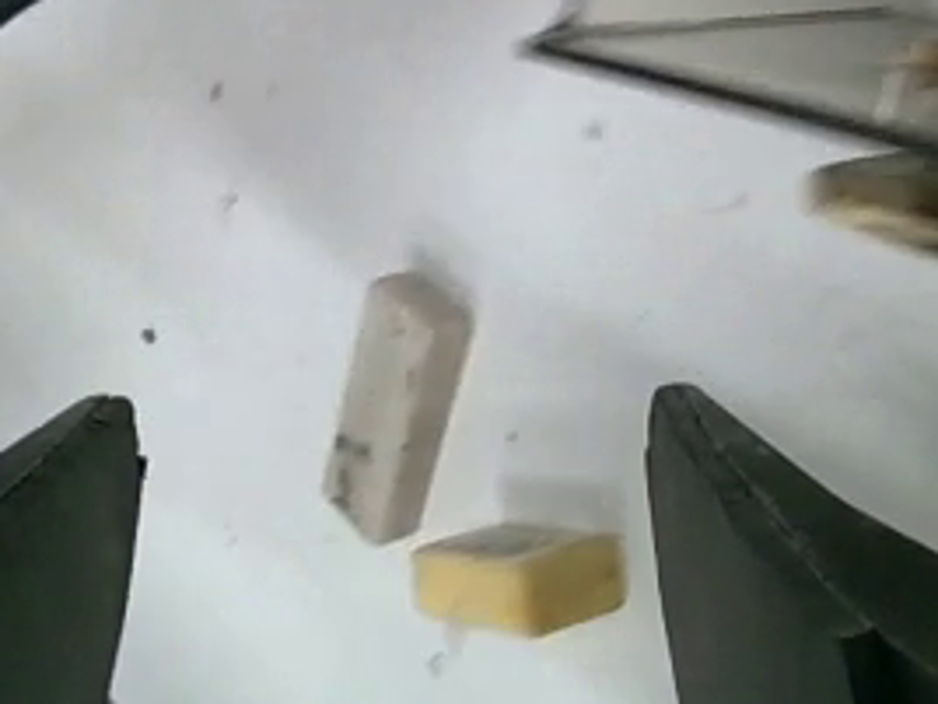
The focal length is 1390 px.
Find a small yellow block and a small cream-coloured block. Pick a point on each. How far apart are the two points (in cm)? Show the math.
Small yellow block: at (516, 579), depth ≈ 23.1 cm
Small cream-coloured block: at (414, 334), depth ≈ 26.6 cm
Gap in the image plane ≈ 4.2 cm
Depth gap = 26.6 - 23.1 = 3.5 cm
Straight-line distance = √(gap in the image plane² + depth gap²) = √(4.2² + 3.5²) = 5.5 cm
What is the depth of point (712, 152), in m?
0.214
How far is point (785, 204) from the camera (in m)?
0.205
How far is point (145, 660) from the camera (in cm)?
40.8
